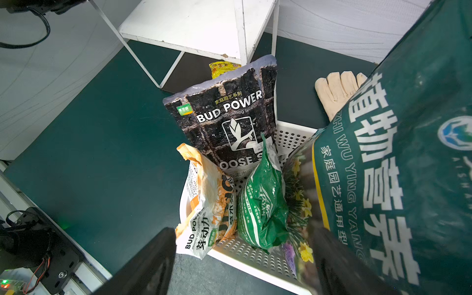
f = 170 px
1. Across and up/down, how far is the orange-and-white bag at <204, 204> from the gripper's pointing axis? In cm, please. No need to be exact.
5 left, 6 down
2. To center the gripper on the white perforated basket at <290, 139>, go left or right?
right
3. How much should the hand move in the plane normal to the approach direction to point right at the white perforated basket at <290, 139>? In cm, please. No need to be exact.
10 right, 6 down
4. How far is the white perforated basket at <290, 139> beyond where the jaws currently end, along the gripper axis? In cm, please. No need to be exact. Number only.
26
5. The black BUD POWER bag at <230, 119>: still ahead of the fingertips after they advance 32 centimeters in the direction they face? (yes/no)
No
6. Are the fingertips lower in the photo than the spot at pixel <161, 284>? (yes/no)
No
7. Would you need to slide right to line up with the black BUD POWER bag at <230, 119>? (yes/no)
No
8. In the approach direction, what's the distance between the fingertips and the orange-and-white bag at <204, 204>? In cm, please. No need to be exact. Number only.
9
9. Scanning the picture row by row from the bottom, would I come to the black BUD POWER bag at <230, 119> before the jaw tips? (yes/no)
No
